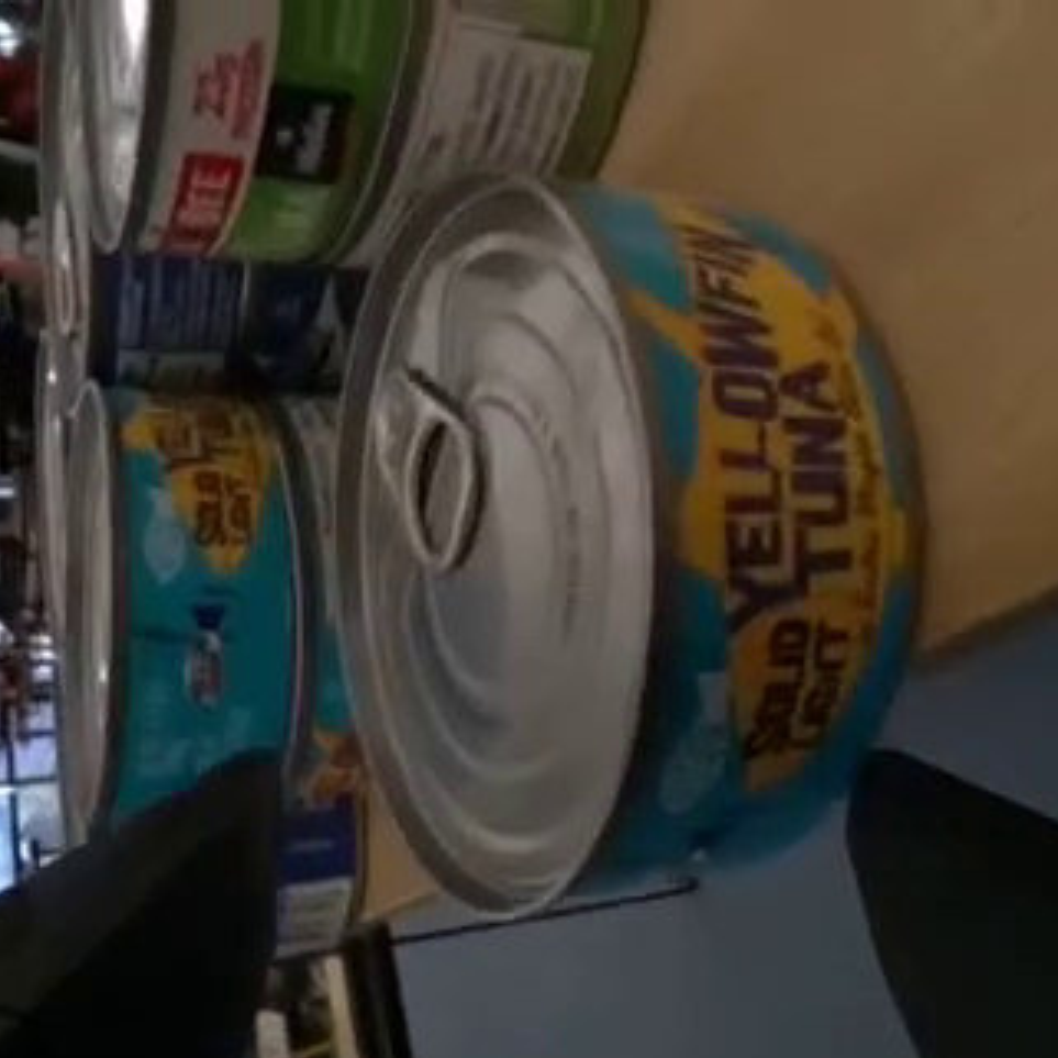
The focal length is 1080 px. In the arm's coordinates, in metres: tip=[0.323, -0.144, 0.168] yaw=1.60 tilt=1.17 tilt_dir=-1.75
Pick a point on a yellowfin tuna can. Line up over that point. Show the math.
Yellowfin tuna can: at (611, 542)
Where the gripper would land: (615, 775)
Error right in the picture: about 0.001 m
Error up in the picture: about 0.025 m
Picture right, in the arm's axes = (cos(yaw), sin(yaw)) = (cos(1.60), sin(1.60)) = (-0.029, 1.000)
Picture up, in the arm's axes = (-sin(yaw), cos(yaw)) = (-1.000, -0.029)
Move = error right * picture right + error up * picture up = 0.001 * (-0.029, 1.000) + 0.025 * (-1.000, -0.029) = (-0.025, 0.000) m
Target = tip + move = (0.323, -0.144) + (-0.025, 0.000) = (0.298, -0.144) m
Distance to move = sqrt((-0.025)^2 + 0.000^2) = 0.025 m
Lined up before the move (within 0.02 m)? 0.025 >= 0.02, so no
